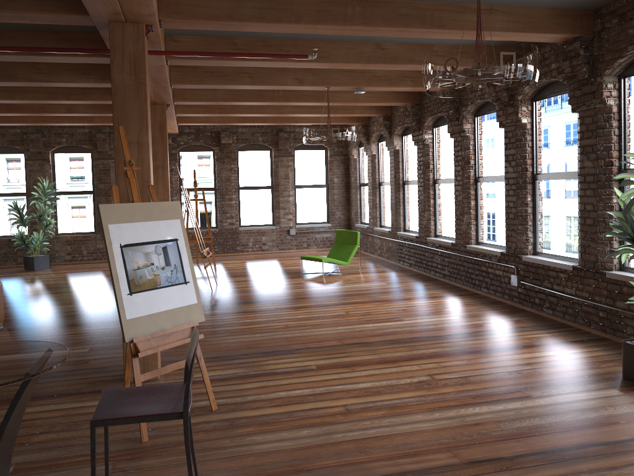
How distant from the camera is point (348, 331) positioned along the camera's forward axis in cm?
622

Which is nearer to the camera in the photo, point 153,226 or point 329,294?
point 153,226

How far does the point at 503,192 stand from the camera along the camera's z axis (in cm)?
780

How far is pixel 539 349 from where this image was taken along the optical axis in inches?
211

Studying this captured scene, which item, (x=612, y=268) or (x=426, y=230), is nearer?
(x=612, y=268)

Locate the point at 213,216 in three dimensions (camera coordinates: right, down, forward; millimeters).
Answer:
(-2654, 103, 14119)

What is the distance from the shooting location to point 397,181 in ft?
37.5

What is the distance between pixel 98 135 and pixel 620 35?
443 inches

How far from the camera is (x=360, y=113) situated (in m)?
11.2

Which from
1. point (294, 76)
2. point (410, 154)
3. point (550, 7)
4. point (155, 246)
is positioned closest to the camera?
point (155, 246)

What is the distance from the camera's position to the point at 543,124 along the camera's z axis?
22.6 feet

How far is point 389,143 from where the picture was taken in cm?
1158

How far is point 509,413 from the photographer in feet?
12.7

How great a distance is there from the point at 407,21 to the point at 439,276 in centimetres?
536

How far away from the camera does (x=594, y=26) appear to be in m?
5.67

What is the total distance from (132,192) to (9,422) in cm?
203

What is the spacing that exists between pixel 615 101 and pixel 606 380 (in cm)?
284

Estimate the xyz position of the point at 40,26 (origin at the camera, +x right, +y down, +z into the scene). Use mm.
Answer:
(-2873, -1928, 5700)

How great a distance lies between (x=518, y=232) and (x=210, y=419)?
488 cm

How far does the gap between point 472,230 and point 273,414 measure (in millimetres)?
5441

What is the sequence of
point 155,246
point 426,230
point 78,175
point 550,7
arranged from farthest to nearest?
1. point 78,175
2. point 426,230
3. point 550,7
4. point 155,246

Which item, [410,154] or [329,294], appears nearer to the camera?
[329,294]

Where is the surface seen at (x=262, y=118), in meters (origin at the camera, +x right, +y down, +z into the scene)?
(-1.22, -2.10, 12.25)
